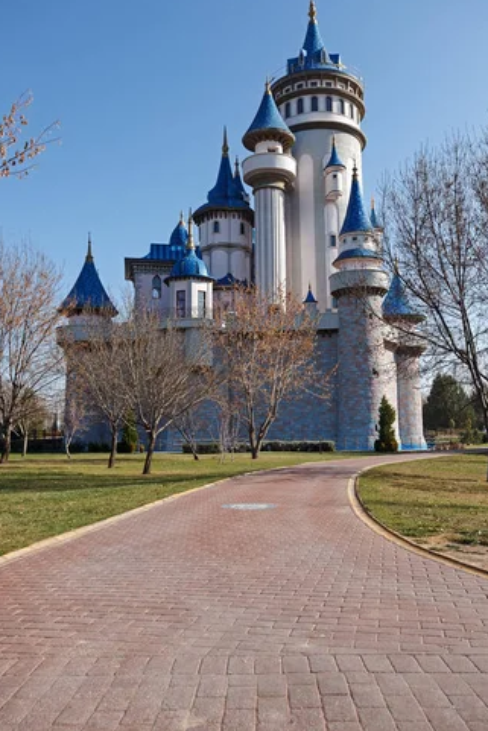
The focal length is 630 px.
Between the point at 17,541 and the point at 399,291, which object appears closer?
the point at 17,541

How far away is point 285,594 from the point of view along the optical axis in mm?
6073

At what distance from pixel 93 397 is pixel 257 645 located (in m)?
32.0

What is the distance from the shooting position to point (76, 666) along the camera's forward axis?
428cm

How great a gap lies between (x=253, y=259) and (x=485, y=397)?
38.4 meters

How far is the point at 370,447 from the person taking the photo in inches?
1617

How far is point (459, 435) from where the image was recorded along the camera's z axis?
6734cm

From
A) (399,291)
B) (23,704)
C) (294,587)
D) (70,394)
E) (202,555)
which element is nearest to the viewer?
(23,704)

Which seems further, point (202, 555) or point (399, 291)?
point (399, 291)

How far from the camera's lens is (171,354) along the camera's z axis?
24.9m

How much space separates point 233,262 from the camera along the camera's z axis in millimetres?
54887

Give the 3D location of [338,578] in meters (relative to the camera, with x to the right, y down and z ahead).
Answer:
(1.01, 2.27, 6.72)

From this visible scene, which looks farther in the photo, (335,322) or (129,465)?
(335,322)

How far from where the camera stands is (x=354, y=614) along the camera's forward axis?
5.40m

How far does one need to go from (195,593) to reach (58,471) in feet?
63.4

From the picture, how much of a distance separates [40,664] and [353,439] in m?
38.2

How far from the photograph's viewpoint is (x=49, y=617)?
5.42 meters

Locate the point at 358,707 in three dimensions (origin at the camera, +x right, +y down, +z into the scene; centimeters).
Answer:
(65, 195, 358)

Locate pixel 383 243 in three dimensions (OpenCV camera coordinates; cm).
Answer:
(497, -432, 2222)

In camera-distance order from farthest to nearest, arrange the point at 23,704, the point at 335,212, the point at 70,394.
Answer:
the point at 335,212 > the point at 70,394 > the point at 23,704

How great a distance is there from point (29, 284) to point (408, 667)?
93.2 feet

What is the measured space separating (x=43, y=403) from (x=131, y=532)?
25.5 meters

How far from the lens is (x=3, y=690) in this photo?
391cm
